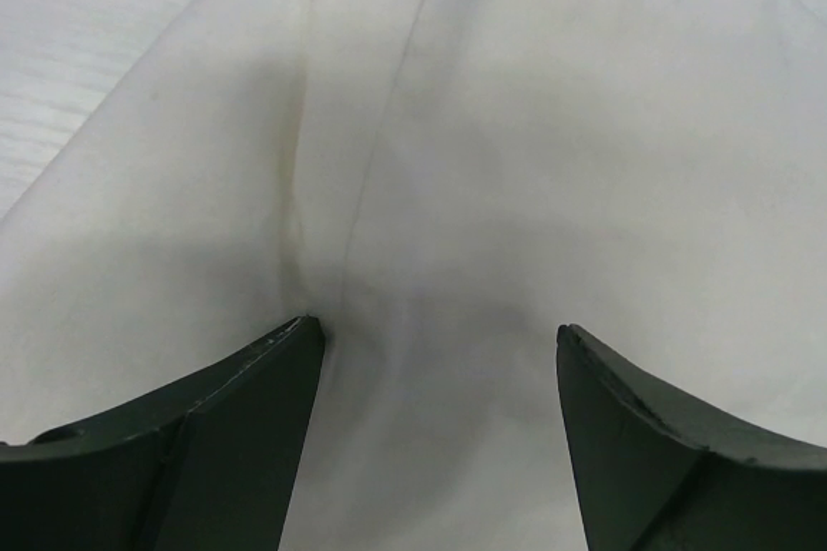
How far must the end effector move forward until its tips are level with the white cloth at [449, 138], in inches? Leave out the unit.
1.7
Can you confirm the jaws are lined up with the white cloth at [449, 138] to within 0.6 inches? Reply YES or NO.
NO
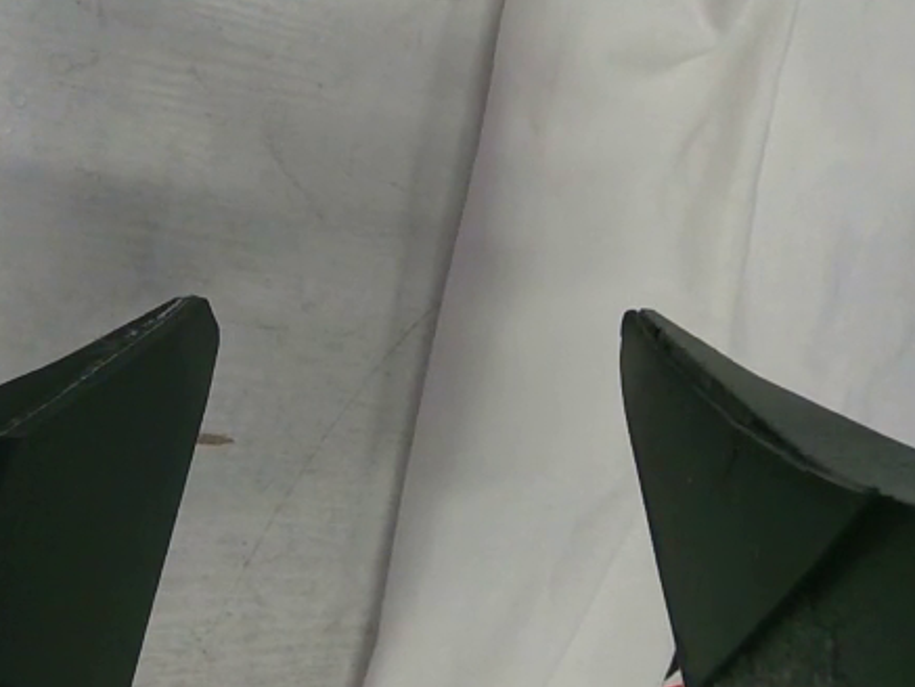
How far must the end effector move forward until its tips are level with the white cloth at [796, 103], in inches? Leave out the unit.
4.5
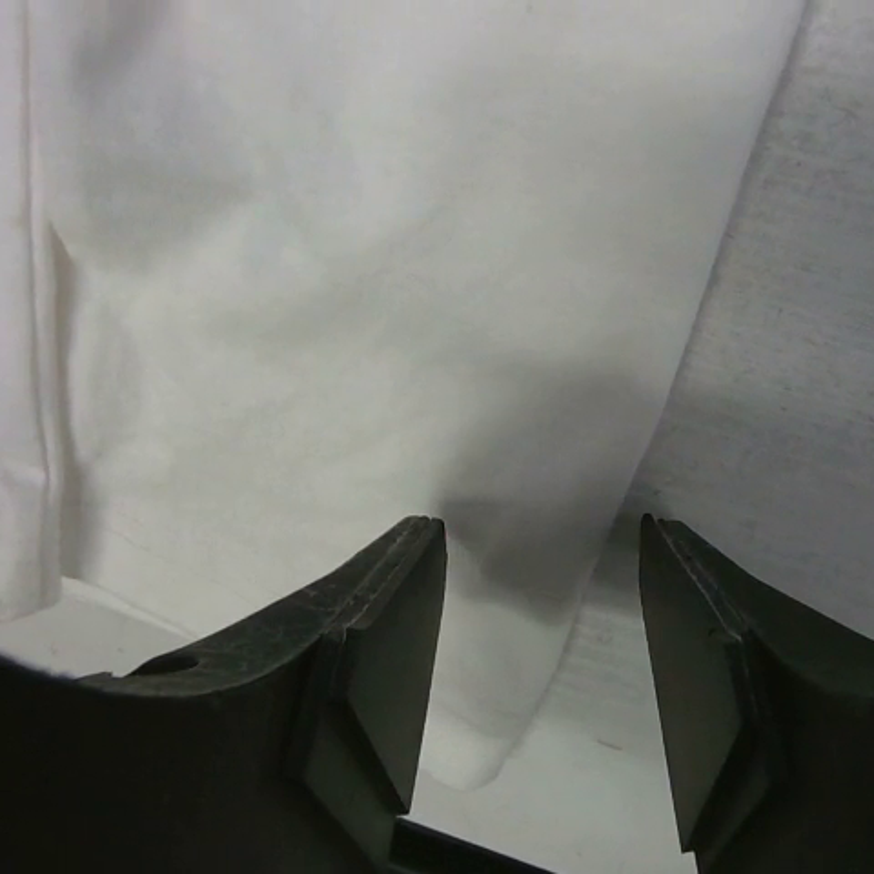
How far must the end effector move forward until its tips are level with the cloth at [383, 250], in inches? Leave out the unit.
1.3
